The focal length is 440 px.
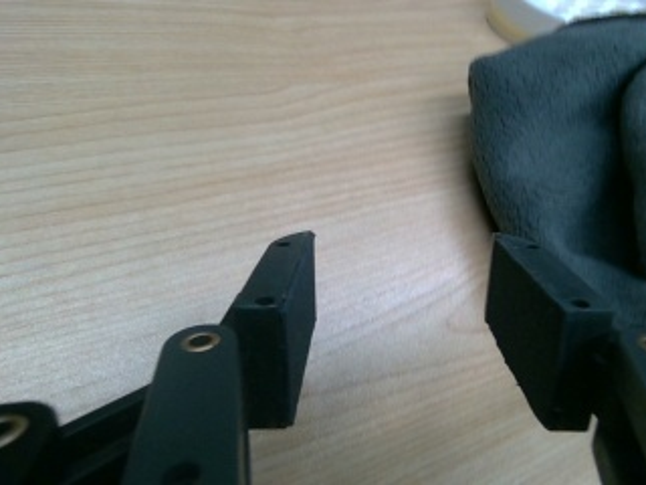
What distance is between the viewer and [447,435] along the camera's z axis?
12.2cm

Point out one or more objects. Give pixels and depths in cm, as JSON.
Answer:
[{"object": "grey cloth", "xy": [640, 152], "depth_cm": 13.7}]

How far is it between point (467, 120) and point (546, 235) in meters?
0.091

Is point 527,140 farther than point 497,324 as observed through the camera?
Yes

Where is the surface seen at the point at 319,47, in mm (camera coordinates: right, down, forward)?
(-1, -103, 231)

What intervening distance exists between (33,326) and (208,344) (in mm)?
84

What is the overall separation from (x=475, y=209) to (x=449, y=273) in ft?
0.123

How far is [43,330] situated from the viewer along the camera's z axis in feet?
0.414

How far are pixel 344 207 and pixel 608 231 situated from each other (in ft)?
0.318

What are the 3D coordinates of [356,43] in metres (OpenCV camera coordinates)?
(0.019, -0.109, 0.240)

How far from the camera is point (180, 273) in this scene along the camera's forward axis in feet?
0.465

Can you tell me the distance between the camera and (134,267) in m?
0.141

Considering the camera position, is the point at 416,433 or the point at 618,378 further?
the point at 416,433

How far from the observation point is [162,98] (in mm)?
189

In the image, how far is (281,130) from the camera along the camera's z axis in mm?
188

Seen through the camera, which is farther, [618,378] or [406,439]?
[406,439]

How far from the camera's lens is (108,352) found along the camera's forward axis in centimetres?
12.5

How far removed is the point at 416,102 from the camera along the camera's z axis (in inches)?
8.46
